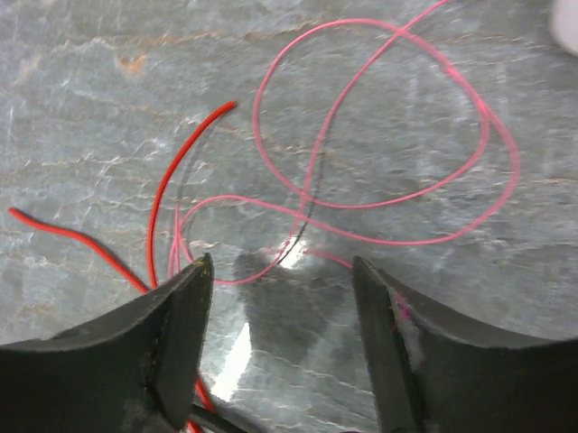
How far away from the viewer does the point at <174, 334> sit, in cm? Roughly 9.9 cm.
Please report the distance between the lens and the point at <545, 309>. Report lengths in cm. The camera is 13.5 cm from the point at <545, 309>.
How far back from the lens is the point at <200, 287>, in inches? It's about 5.0 in away.
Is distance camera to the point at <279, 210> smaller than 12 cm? no
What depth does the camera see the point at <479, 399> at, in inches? About 2.2 in.
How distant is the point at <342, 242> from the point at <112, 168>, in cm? Just about 13.2 cm.
